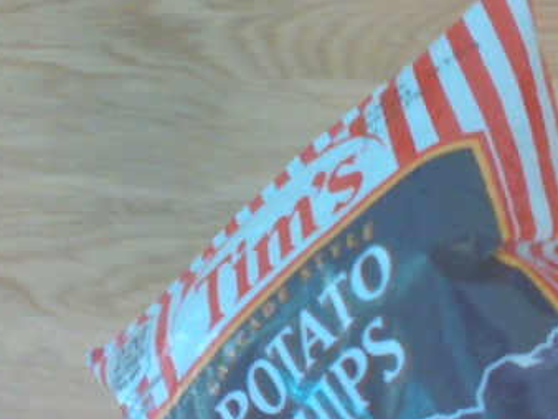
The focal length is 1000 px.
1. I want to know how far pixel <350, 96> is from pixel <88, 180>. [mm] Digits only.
109
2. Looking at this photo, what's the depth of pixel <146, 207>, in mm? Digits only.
386
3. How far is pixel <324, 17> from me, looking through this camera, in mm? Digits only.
378
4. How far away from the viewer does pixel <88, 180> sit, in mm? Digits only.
394
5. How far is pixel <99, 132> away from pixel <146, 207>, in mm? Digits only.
36
